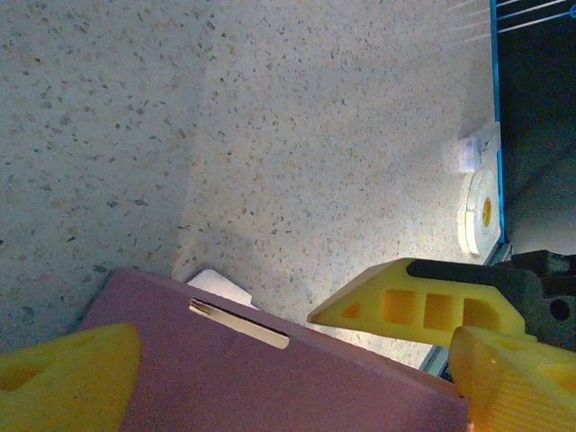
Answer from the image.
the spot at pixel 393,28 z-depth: 30 centimetres
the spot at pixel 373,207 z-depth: 29 centimetres
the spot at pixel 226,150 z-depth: 18 centimetres
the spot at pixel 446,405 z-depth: 8 centimetres
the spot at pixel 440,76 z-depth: 37 centimetres
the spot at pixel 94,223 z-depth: 14 centimetres
